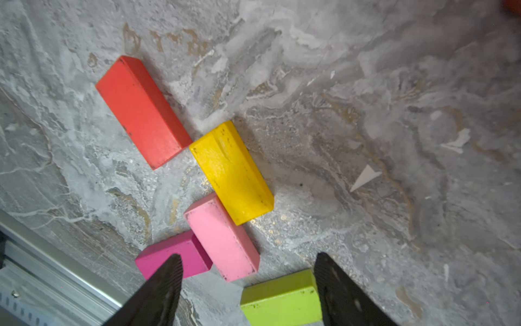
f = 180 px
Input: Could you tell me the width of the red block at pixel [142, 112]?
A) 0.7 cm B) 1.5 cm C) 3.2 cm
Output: C
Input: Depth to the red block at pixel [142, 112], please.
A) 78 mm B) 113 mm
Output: B
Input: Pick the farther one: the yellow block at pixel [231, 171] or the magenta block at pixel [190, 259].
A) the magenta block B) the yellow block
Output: A
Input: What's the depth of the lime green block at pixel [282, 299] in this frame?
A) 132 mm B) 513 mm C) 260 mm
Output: A
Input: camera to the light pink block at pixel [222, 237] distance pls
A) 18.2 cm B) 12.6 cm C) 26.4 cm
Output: B
